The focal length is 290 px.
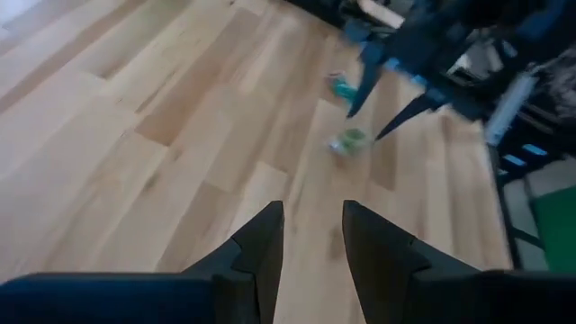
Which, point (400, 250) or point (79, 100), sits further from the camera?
point (79, 100)

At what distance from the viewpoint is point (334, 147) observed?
1.235 ft

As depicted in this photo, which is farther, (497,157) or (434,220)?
(497,157)

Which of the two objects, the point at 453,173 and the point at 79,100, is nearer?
the point at 79,100

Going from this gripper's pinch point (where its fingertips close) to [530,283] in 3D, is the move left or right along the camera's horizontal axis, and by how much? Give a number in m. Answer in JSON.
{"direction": "right", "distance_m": 0.019}

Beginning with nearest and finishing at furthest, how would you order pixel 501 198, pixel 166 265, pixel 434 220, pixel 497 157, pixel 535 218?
pixel 166 265
pixel 434 220
pixel 501 198
pixel 497 157
pixel 535 218

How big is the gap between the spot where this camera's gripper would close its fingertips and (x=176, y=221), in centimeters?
18.8

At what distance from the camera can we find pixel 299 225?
30.0 centimetres

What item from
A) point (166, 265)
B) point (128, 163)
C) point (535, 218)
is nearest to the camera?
point (166, 265)

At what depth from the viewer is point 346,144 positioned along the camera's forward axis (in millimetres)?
387

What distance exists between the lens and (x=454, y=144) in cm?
48.0

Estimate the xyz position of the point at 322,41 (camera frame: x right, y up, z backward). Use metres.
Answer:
(0.056, 0.209, -0.496)

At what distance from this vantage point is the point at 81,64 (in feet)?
0.995

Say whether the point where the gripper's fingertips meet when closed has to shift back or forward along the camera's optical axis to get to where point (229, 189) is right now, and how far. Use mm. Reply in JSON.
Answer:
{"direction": "forward", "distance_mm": 183}

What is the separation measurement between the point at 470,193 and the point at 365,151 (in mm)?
179

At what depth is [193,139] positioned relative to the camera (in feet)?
1.007

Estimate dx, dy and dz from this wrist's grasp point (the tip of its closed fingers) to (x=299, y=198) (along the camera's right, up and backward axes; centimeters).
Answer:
(0.0, -1.8, -20.7)

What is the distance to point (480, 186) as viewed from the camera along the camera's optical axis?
1.465 ft

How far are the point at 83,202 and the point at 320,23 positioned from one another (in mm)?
463

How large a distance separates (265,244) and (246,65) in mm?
365

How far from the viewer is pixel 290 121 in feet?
1.218

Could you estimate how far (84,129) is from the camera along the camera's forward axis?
0.886 feet

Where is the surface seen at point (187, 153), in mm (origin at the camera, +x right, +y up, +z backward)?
(-104, 11, -296)

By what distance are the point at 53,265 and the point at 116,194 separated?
0.217 ft

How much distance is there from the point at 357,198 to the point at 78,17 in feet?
1.269

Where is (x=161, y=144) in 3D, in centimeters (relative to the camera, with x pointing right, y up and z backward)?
(-12.8, 2.0, -29.1)

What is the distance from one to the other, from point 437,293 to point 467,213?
1.377 ft
